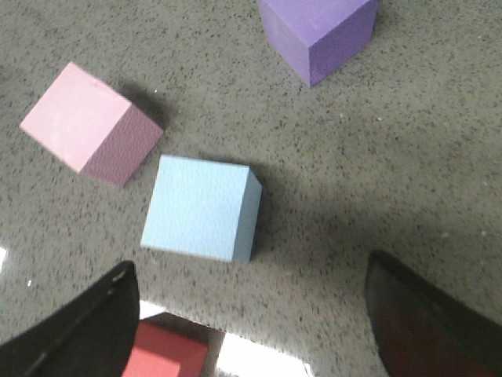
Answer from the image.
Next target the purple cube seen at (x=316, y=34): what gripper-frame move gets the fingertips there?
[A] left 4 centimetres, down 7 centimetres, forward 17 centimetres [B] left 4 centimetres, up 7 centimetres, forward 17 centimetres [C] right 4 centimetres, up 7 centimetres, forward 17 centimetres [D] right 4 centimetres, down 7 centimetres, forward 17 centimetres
[C]
